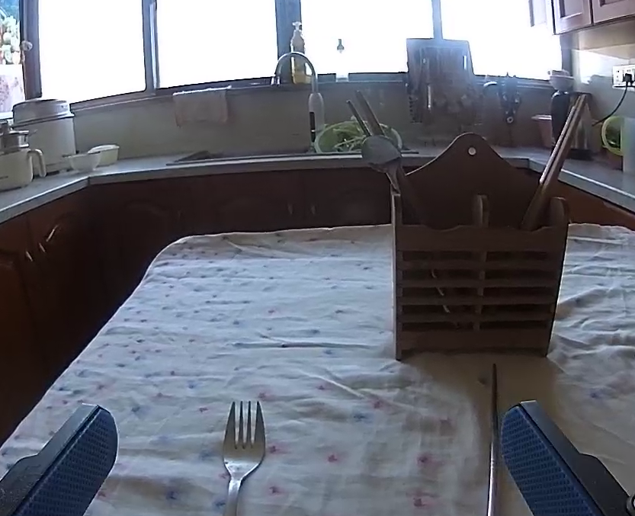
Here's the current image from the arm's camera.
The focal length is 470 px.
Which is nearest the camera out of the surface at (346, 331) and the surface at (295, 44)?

The surface at (346, 331) is the nearer one.

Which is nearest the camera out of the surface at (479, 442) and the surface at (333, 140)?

The surface at (479, 442) is the nearer one.

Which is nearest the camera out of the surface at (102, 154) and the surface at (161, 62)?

The surface at (102, 154) is the nearer one.

